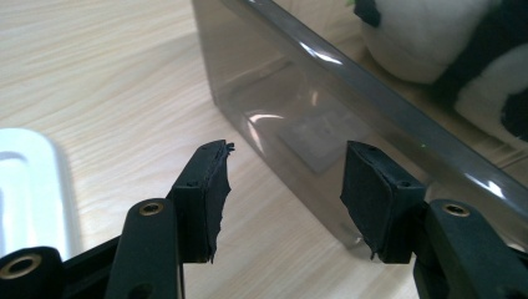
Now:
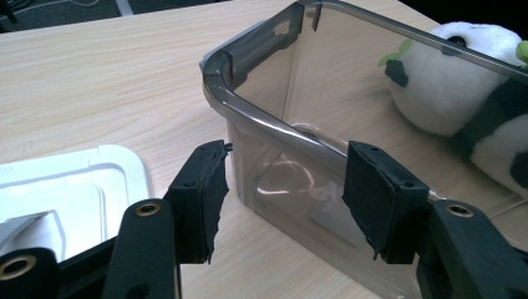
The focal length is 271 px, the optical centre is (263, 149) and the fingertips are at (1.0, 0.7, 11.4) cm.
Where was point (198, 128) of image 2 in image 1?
[131, 98]
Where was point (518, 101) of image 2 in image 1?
[515, 28]
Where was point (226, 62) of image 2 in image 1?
out of view
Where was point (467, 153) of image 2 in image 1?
[450, 102]
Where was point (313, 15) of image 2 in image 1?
out of view
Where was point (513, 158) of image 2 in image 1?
[505, 102]
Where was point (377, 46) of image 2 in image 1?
out of view
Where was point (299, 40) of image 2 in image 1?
out of view
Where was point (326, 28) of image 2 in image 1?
out of view
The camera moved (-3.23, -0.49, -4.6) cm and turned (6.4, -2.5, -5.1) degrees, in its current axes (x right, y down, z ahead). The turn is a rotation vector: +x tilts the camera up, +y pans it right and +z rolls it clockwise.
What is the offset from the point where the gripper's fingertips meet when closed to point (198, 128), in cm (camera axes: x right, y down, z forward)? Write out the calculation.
Same point in image 1: (131, 98)
Lens distortion: small
With the camera's turn undone = (131, 98) rotated by (-6.4, 2.5, 5.1) degrees = (151, 119)
Parallax in x = 151 - 198 = -47 px
Pixels from centre = 151 - 263 = -112 px
Depth = (focal length * move right - pixels from centre * move ahead) / parallax = (271 * (-3.23) - (-112) * (-4.6)) / (-47) = (-875.33 - 515.2) / (-47) = -1390.53 / (-47) = 29.6 cm
Right of the camera = (x - centre x) * depth / focal length = (198 - 263) * 29.6 / 271 = -7.1 cm
Down from the camera = (y - centre y) * depth / focal length = (128 - 149) * 29.6 / 271 = -2.3 cm
From the fingertips = (right, down, depth) - fingertips = (-7.1, -2.3, 29.6) - (1.0, 0.7, 11.4) = (-8.1, -3.0, 18.2) cm
Between the fingers? no
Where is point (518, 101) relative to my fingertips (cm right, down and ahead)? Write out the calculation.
Same point in image 1: (515, 28)
Lens distortion: small
With the camera's turn undone = (515, 28) rotated by (-6.4, 2.5, 5.1) degrees = (536, 81)
Parallax in y = 81 - 101 = -20 px
Pixels from centre = 81 - 149 = -68 px
Depth = (focal length * move down - pixels from centre * move ahead) / parallax = (271 * (-0.49) - (-68) * (-4.6)) / (-20) = (-132.79 - 312.8) / (-20) = -445.59 / (-20) = 22.3 cm
Right of the camera ~ 21.2 cm
Down from the camera ~ -4.0 cm
From the fingertips = (right, down, depth) - fingertips = (21.2, -4.0, 22.3) - (1.0, 0.7, 11.4) = (20.2, -4.7, 10.9) cm
Between the fingers? no
